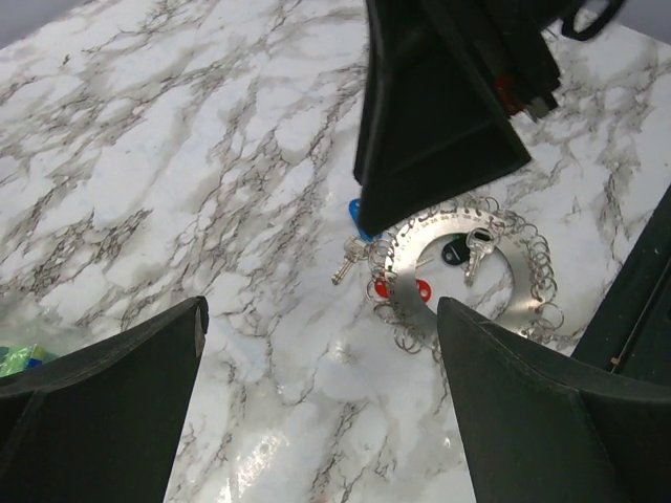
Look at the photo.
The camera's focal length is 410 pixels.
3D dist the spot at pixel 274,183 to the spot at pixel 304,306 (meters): 0.13
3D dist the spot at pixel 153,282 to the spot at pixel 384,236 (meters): 0.21
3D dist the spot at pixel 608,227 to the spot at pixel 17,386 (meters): 0.45
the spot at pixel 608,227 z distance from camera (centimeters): 39
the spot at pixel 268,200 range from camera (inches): 16
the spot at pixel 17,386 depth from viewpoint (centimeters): 7
